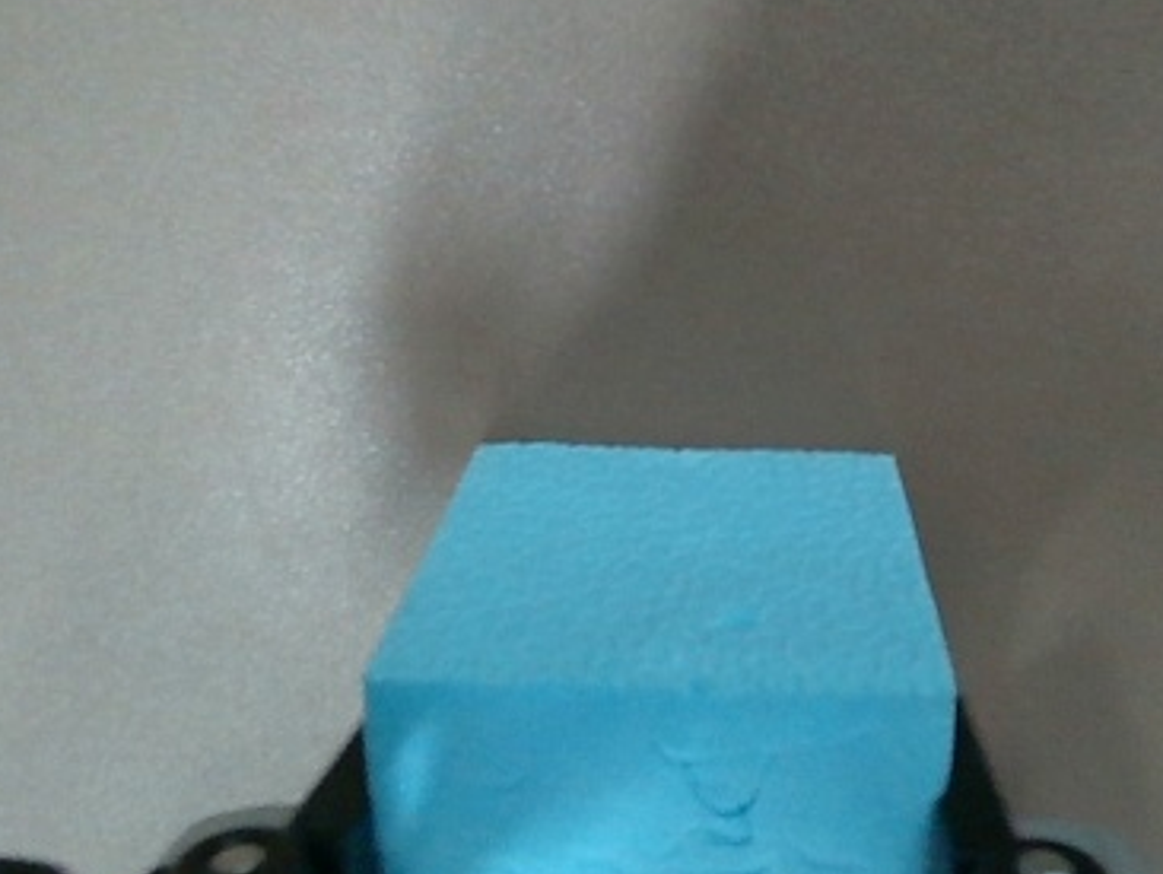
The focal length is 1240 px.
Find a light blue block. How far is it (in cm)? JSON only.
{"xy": [659, 678], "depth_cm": 12.3}
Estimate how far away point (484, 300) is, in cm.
16.8
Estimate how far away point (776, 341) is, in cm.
17.0
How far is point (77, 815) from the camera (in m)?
0.189
